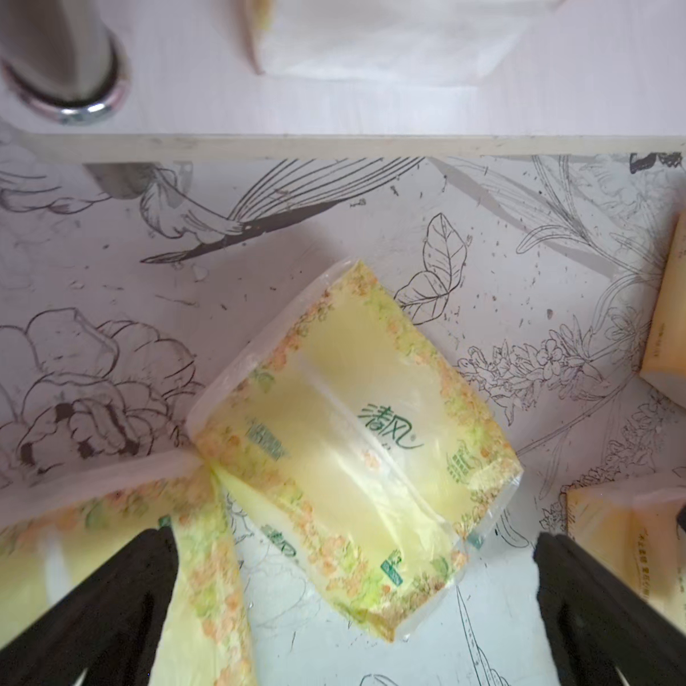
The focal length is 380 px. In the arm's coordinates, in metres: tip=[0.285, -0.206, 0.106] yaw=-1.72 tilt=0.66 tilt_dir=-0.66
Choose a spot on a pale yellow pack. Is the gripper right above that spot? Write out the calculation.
Pale yellow pack: at (348, 440)
Where the gripper would land: (303, 488)
Error right in the picture ≈ 0.019 m
Error up in the picture ≈ 0.016 m
Picture right, in the arm's axes = (cos(yaw), sin(yaw)) = (cos(-1.72), sin(-1.72)) = (-0.149, -0.989)
Picture up, in the arm's axes = (-sin(yaw), cos(yaw)) = (0.989, -0.149)
Move = error right * picture right + error up * picture up = 0.019 * (-0.149, -0.989) + 0.016 * (0.989, -0.149) = (0.013, -0.021) m
Target = tip + move = (0.285, -0.206) + (0.013, -0.021) = (0.298, -0.227) m
Distance to move = sqrt(0.013^2 + (-0.021)^2) = 0.025 m
Lined up (within 0.02 m)? 0.025 >= 0.02, so no
